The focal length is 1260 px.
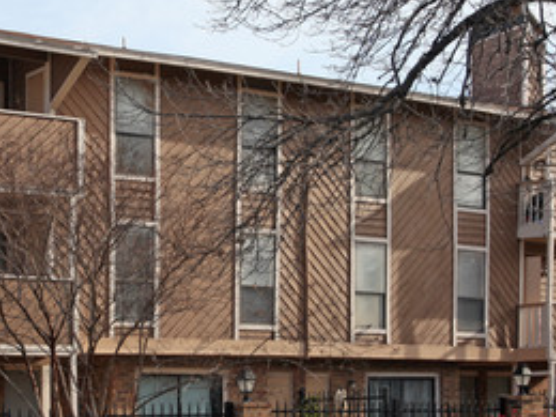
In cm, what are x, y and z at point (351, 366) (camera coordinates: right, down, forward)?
(153, 331, 2656)

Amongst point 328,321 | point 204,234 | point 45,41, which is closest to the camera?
point 204,234

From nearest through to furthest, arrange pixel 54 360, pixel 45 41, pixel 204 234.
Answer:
pixel 54 360
pixel 204 234
pixel 45 41

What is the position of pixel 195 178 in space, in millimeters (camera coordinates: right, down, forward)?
(-1371, -497, 20887)

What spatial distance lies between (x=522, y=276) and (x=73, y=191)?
17.7 metres

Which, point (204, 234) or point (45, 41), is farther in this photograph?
point (45, 41)

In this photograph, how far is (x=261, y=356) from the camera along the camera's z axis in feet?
81.4

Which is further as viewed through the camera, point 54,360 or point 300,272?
point 300,272

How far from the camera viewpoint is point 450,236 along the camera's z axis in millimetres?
27953

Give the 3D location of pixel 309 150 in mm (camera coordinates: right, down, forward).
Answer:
(316, -602, 13215)

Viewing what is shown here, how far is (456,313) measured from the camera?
27943 millimetres

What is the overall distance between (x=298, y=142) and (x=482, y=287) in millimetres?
13965

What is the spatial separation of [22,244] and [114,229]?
955 millimetres

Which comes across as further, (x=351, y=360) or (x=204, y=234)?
(x=351, y=360)

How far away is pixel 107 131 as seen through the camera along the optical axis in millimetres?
23529

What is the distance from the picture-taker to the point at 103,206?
530 inches

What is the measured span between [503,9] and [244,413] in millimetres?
7241

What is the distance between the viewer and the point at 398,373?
89.8ft

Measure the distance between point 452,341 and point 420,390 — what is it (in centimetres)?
128

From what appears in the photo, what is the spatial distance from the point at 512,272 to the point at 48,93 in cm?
1191

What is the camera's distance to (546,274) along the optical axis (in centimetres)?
2904

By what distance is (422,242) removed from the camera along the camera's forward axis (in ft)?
90.7

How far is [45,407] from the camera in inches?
885
